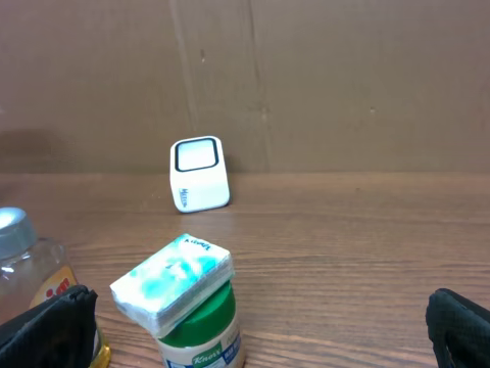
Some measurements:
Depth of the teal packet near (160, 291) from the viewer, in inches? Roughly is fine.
9

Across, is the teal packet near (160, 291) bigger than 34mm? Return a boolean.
True

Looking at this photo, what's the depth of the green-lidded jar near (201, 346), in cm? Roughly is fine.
23

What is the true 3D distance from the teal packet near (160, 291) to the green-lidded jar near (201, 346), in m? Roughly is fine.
0.05

